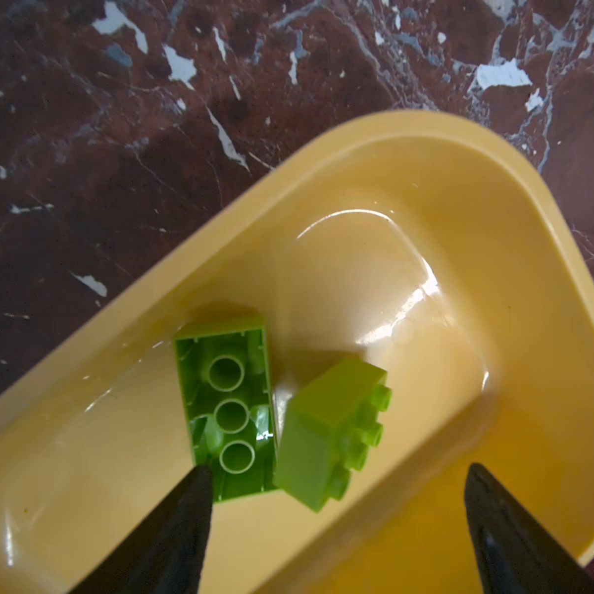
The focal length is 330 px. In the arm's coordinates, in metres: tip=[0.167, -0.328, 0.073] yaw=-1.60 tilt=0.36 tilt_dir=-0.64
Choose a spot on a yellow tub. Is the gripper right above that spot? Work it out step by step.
Yellow tub: pixel (532, 216)
Going straight down, the gripper lands at: (306, 392)
Offset right in the picture ≈ 0.055 m
Offset up in the picture ≈ 0.070 m
Picture right, in the arm's axes = (cos(yaw), sin(yaw)) = (cos(-1.60), sin(-1.60)) = (-0.029, -1.000)
Picture up, in the arm's axes = (-sin(yaw), cos(yaw)) = (1.000, -0.029)
Move = offset right × picture right + offset up × picture up = 0.055 × (-0.029, -1.000) + 0.070 × (1.000, -0.029) = (0.068, -0.057) m
New position = tip + move = (0.167, -0.328) + (0.068, -0.057) = (0.235, -0.385) m
Length of the move = √(0.068² + (-0.057)²) = 0.089 m
Lined up (within 0.02 m)? 0.089 ≥ 0.02, so no
